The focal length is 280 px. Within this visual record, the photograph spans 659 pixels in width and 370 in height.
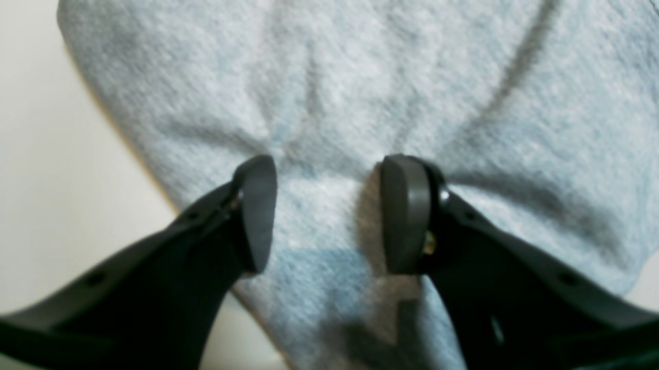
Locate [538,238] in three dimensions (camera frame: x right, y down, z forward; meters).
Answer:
(0.090, 0.022, 0.123)

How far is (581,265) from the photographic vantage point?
12.2 cm

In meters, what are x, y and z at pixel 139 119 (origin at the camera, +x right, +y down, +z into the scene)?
(-0.086, -0.030, 0.122)

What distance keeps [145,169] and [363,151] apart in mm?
100

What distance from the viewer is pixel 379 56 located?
12.6cm

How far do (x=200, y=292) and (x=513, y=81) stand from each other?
0.487 ft

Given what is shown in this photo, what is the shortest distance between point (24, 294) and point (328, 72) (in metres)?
0.182

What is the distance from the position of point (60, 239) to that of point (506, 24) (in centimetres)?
22.9

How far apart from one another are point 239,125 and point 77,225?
9.0cm

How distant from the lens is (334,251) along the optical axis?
124 millimetres

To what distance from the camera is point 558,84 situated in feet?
0.398

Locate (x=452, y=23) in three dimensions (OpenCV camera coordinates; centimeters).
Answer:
(5.3, -7.5, 12.6)

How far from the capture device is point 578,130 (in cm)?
12.1

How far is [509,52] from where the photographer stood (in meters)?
0.125

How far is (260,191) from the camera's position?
0.100 m

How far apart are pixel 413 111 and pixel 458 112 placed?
0.81 inches

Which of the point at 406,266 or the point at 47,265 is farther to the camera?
the point at 47,265

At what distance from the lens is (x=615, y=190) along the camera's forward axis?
4.67 inches

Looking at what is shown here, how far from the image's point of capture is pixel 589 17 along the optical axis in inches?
4.79
